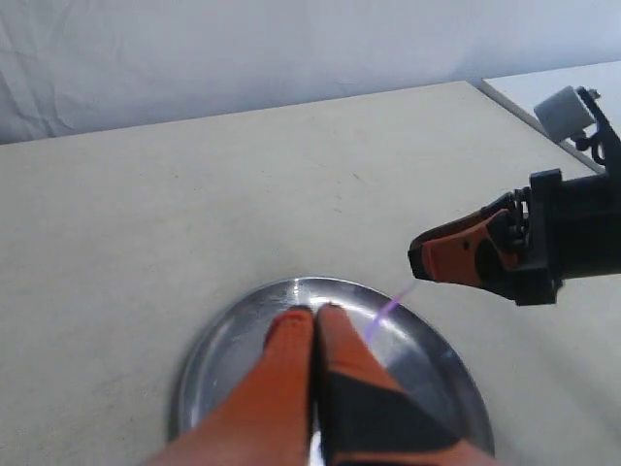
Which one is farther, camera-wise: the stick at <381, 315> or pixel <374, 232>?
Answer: Pixel <374, 232>
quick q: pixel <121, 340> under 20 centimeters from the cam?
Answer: No
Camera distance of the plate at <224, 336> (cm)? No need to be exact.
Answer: Approx. 41 centimeters
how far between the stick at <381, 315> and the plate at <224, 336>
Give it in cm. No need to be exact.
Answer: Approx. 15 centimeters
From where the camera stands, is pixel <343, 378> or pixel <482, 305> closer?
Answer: Pixel <343, 378>
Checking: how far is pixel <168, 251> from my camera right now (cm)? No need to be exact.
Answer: Approx. 48 centimeters
